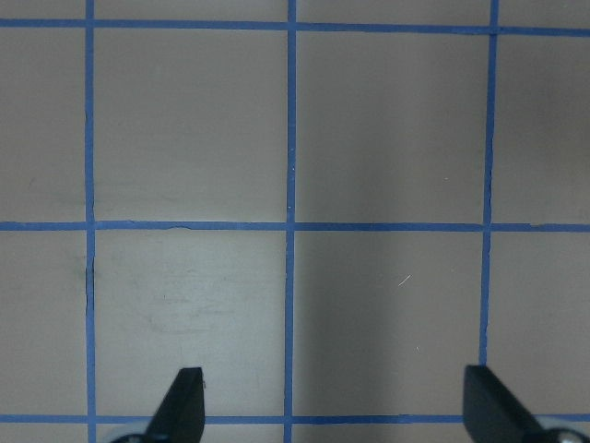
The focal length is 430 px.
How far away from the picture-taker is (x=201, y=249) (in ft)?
1.698

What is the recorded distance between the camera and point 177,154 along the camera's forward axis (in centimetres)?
51.3

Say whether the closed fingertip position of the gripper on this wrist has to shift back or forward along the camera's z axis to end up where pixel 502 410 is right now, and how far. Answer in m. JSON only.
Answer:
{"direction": "back", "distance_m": 0.043}

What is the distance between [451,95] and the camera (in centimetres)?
51.7

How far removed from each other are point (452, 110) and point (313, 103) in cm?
16.8

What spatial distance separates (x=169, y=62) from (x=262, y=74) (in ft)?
0.367

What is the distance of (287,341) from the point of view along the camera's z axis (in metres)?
0.523

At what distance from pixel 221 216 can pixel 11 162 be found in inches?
10.21

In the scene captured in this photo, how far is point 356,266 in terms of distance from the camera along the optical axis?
20.54 inches

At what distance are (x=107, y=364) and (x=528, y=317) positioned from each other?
522 mm

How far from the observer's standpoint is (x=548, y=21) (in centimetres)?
51.6

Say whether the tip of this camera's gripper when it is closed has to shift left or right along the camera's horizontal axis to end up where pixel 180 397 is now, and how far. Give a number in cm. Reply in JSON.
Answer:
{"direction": "left", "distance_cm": 4.7}

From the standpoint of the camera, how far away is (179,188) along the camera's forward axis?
20.26 inches

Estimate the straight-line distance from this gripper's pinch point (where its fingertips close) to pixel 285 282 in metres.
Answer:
0.362

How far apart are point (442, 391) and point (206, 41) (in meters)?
0.516

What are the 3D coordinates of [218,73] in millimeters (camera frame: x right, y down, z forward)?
(-96, -176, 511)

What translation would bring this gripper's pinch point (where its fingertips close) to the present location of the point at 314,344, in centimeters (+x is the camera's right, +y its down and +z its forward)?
(0.8, 9.4, 36.4)

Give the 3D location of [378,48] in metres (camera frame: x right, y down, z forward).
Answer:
(0.096, -0.207, 0.513)

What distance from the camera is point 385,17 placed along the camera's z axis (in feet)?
1.679

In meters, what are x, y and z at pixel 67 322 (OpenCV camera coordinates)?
(-0.281, 0.124, 0.517)

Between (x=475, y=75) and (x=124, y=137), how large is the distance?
429 millimetres

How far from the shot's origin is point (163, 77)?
1.672ft
